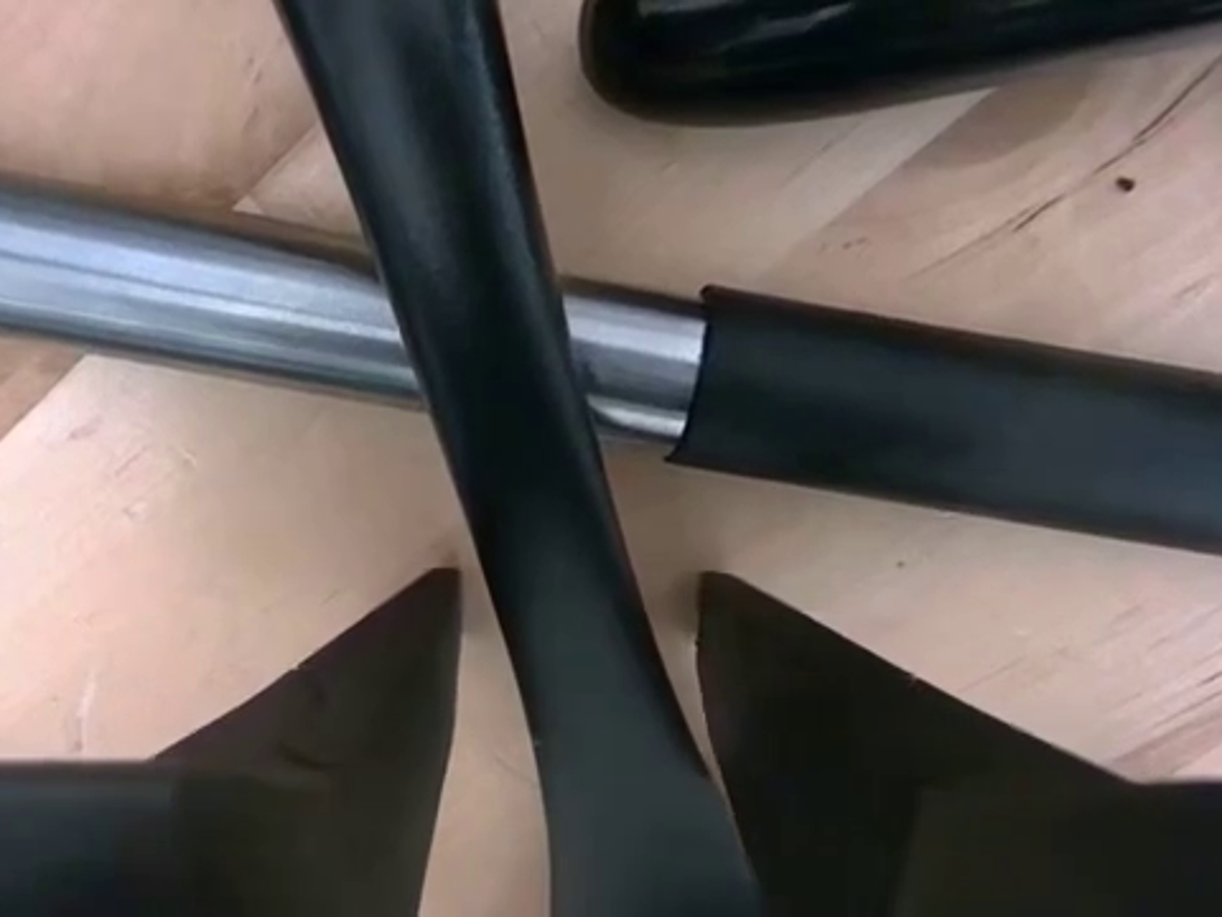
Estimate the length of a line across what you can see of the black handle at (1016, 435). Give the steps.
True size: about 1.8 cm
Edge pixels: (1003, 515), (1032, 344)
Apparent size = sqrt((1032 - 1003)^2 + (515 - 344)^2) = 173 px
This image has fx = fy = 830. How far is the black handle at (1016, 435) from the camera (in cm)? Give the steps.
Depth = focal length * true size / apparent size = 830 * 1.8 / 173 = 8.6 cm
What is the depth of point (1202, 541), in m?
0.088
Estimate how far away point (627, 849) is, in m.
0.095
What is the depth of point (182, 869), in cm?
3.5
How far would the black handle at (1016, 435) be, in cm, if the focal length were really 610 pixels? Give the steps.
Depth = focal length * true size / apparent size = 610 * 1.8 / 173 = 6.3 cm
